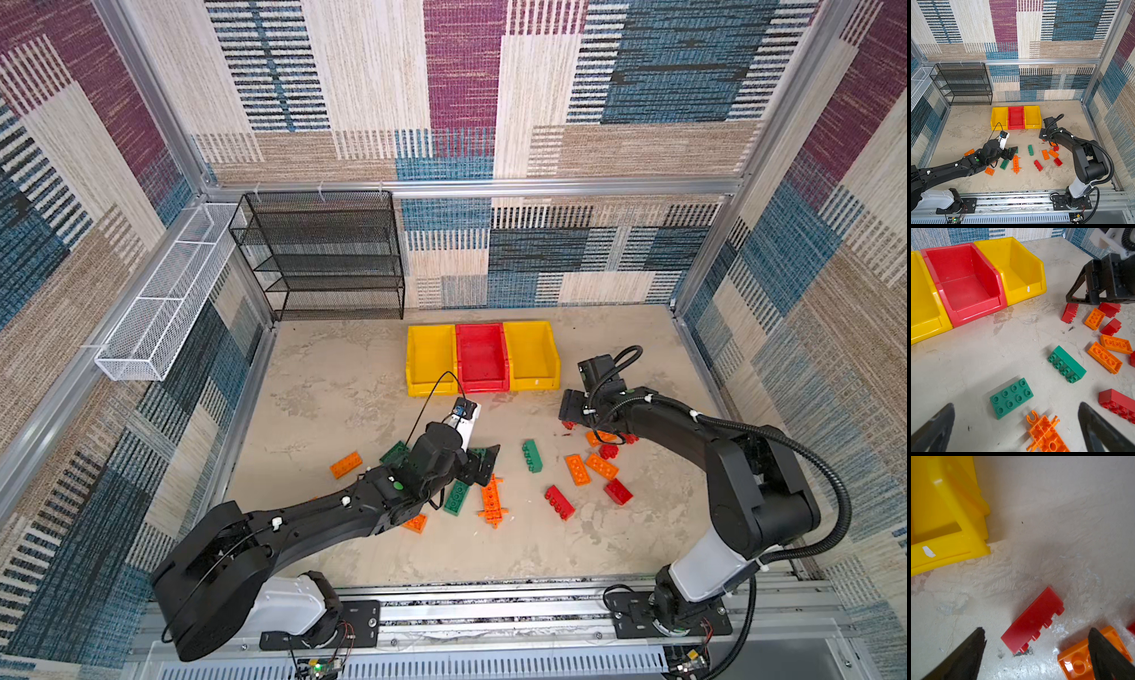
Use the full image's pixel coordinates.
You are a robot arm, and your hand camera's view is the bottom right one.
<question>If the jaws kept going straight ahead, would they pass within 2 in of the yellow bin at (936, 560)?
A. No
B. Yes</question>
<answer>A. No</answer>
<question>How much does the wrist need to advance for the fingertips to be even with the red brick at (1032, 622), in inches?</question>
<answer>0.8 in.</answer>
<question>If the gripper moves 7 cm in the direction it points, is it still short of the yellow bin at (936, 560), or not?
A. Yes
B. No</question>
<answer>B. No</answer>
